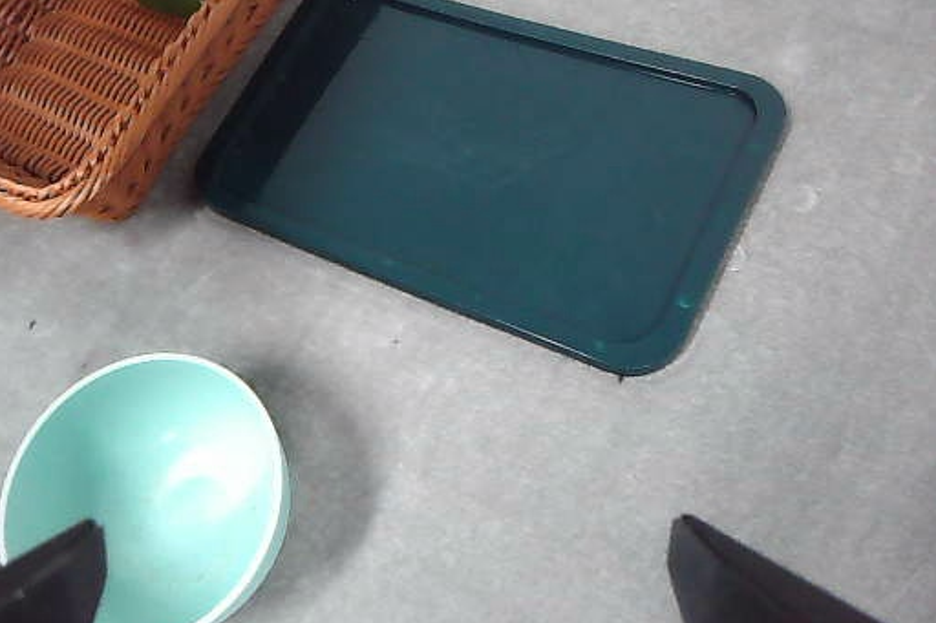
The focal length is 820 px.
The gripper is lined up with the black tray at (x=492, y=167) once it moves 5 cm to the right and 1 cm up.
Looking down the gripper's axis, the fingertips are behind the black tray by 31 cm.
